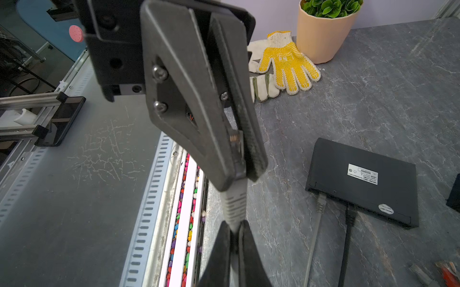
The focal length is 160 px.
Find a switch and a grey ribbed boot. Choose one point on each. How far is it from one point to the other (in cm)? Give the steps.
Switch: at (361, 181), depth ≈ 28.3 cm
Grey ribbed boot: at (234, 203), depth ≈ 7.9 cm
Offset in the image plane ≈ 22.8 cm
Depth offset = 28.3 - 7.9 = 20.4 cm
Straight-line distance = √(offset in the image plane² + depth offset²) = √(22.8² + 20.4²) = 30.6 cm
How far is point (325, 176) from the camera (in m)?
0.29
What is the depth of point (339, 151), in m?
0.31
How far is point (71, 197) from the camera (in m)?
0.37
